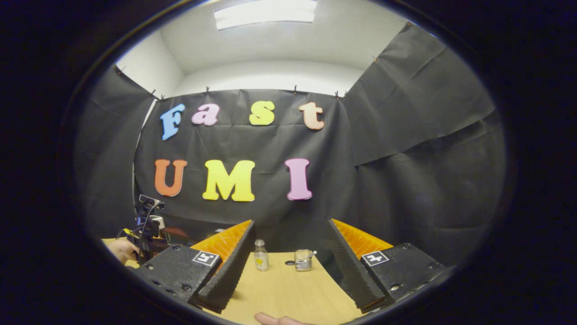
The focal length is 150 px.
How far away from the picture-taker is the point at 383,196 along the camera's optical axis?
2.332ft

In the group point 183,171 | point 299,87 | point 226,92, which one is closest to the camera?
point 183,171

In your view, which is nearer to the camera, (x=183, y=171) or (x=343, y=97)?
(x=183, y=171)

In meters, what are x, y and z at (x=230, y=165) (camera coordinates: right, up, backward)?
(-0.403, 0.000, -0.929)

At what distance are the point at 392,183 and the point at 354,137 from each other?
55.2cm

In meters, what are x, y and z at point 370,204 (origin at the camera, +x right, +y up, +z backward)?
(0.535, -0.290, -0.814)

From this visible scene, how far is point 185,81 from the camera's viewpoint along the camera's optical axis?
1.456m

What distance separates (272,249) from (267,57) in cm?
278.9

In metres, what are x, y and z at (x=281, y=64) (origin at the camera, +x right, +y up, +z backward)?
(-0.122, 1.742, -1.687)

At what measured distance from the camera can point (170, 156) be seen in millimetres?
811

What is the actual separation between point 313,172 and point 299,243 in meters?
0.589

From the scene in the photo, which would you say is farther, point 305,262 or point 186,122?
point 186,122

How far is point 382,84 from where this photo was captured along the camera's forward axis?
0.668 m

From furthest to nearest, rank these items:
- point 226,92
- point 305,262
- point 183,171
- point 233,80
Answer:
point 233,80, point 226,92, point 183,171, point 305,262

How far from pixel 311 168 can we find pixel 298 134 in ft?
1.011

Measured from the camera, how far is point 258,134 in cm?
102.3

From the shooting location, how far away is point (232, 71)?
5.075 ft

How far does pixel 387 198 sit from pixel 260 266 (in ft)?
2.573

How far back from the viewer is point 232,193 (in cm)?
88.4

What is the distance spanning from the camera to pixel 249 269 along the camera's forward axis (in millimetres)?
518

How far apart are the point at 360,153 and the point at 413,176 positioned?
1.650 ft

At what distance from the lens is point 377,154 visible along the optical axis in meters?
0.795
